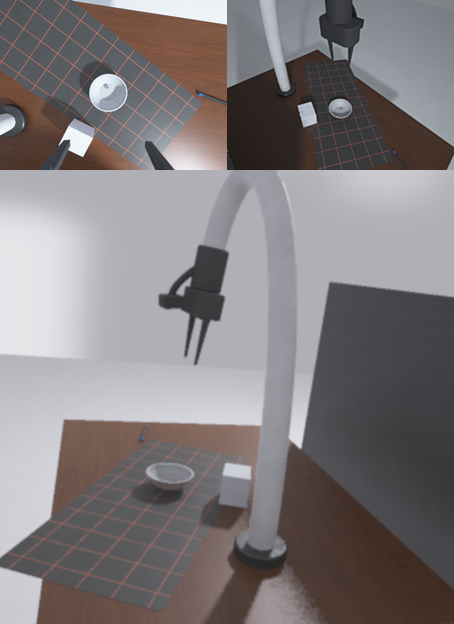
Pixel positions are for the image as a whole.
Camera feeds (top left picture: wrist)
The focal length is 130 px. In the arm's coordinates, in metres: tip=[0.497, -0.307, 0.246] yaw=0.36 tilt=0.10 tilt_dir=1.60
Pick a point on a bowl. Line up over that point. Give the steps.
Bowl: at (109, 95)
Spot straight below the gripper: (105, 97)
Error right in the image: about 0.011 m
Error up in the image: about 0.007 m
Image right, in the arm's axes = (cos(yaw), sin(yaw)) = (cos(0.36), sin(0.36)) = (0.936, 0.352)
Image up, in the arm's axes = (-sin(yaw), cos(yaw)) = (-0.352, 0.936)
Move = error right * image right + error up * image up = 0.011 * (0.936, 0.352) + 0.007 * (-0.352, 0.936) = (0.008, 0.010) m
New position = tip + move = (0.497, -0.307) + (0.008, 0.010) = (0.505, -0.297) m
Length of the move = sqrt(0.008^2 + 0.010^2) = 0.013 m
Already lined up (within 0.02 m)? 0.013 < 0.02, so yes
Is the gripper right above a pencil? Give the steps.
Pencil: at (214, 99)
Spot straight below the gripper: (105, 97)
Error right in the image: about 0.310 m
Error up in the image: about -0.002 m
Image right, in the arm's axes = (cos(yaw), sin(yaw)) = (cos(0.36), sin(0.36)) = (0.936, 0.352)
Image up, in the arm's axes = (-sin(yaw), cos(yaw)) = (-0.352, 0.936)
Move = error right * image right + error up * image up = 0.310 * (0.936, 0.352) + (-0.002) * (-0.352, 0.936) = (0.291, 0.107) m
New position = tip + move = (0.497, -0.307) + (0.291, 0.107) = (0.788, -0.200) m
Length of the move = sqrt(0.291^2 + 0.107^2) = 0.310 m
Lined up (within 0.02 m)? 0.310 >= 0.02, so no
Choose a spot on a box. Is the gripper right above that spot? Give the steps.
Box: at (78, 137)
Spot straight below the gripper: (105, 97)
Error right in the image: about -0.063 m
Error up in the image: about -0.088 m
Image right, in the arm's axes = (cos(yaw), sin(yaw)) = (cos(0.36), sin(0.36)) = (0.936, 0.352)
Image up, in the arm's axes = (-sin(yaw), cos(yaw)) = (-0.352, 0.936)
Move = error right * image right + error up * image up = -0.063 * (0.936, 0.352) + (-0.088) * (-0.352, 0.936) = (-0.028, -0.105) m
New position = tip + move = (0.497, -0.307) + (-0.028, -0.105) = (0.469, -0.412) m
Length of the move = sqrt((-0.028)^2 + (-0.105)^2) = 0.109 m
Lined up (within 0.02 m)? 0.109 >= 0.02, so no
